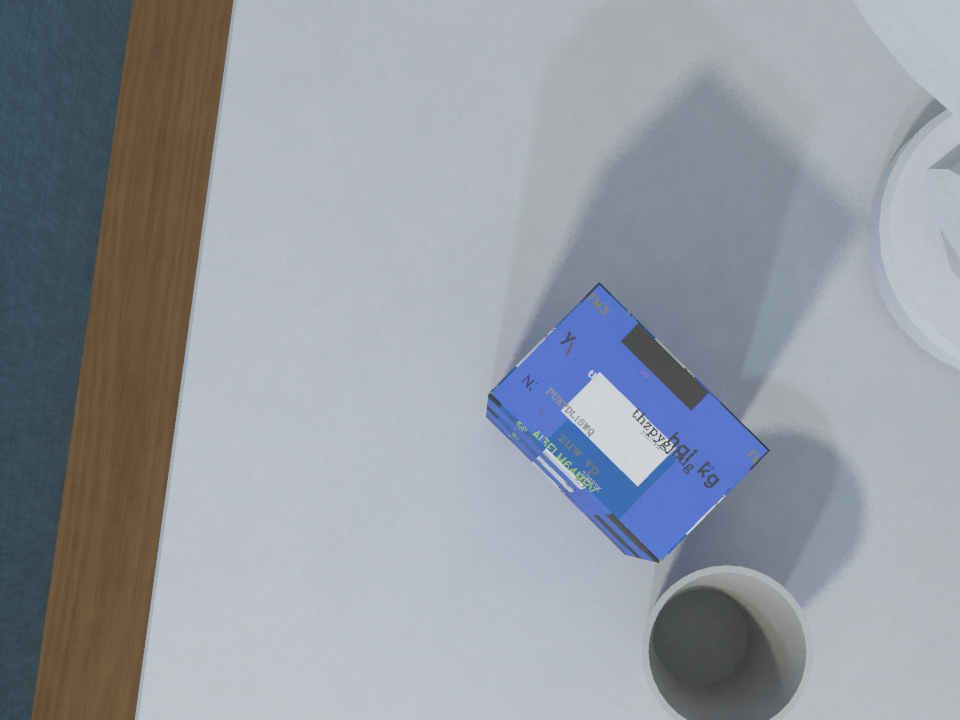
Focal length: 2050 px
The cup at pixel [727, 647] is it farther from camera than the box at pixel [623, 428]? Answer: yes
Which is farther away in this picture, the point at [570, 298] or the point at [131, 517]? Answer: the point at [131, 517]
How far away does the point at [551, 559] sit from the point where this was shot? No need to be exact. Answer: 989mm
